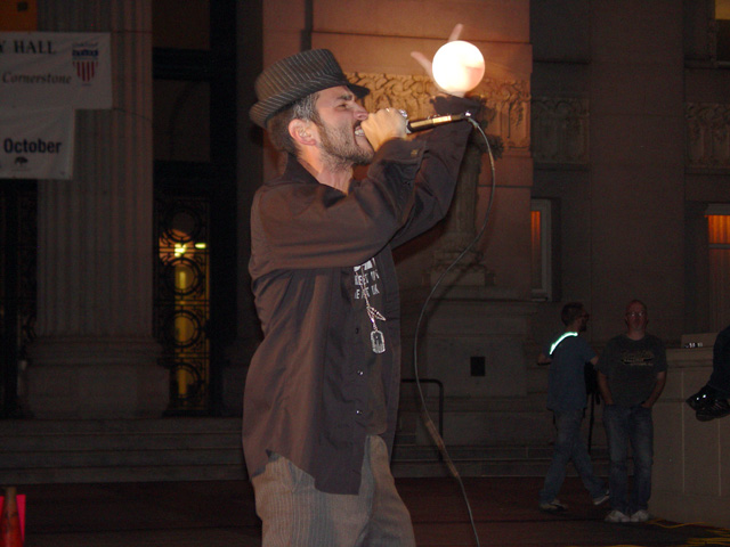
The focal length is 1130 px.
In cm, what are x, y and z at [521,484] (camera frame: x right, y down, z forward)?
(189, 255, 1363)

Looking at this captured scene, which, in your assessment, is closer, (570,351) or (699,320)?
(570,351)

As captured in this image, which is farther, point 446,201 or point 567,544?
point 567,544

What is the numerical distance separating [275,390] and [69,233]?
45.3 feet

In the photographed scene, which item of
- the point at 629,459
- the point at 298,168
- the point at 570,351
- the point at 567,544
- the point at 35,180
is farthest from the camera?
the point at 35,180

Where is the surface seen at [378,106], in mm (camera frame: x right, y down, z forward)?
(207, -2637, 17828)

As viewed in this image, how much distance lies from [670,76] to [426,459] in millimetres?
9602

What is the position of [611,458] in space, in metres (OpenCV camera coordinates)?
(2.26, 1.70, 10.34)

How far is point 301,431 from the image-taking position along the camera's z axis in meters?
3.38

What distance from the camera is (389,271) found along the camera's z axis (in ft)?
12.5

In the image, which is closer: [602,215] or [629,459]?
[629,459]

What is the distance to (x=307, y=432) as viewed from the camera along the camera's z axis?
3.37 m

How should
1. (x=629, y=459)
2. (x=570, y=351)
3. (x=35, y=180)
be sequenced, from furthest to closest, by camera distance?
1. (x=35, y=180)
2. (x=629, y=459)
3. (x=570, y=351)

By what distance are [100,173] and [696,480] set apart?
10000 mm

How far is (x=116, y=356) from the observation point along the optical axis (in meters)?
16.4

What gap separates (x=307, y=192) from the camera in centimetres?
346

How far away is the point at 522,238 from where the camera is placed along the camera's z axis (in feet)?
60.8

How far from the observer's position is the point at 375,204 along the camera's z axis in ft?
11.0

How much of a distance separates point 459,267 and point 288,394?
13757mm

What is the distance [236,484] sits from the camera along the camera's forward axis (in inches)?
535

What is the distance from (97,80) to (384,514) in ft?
46.1

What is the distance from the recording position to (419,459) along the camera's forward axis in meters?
14.9

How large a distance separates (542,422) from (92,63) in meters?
8.41
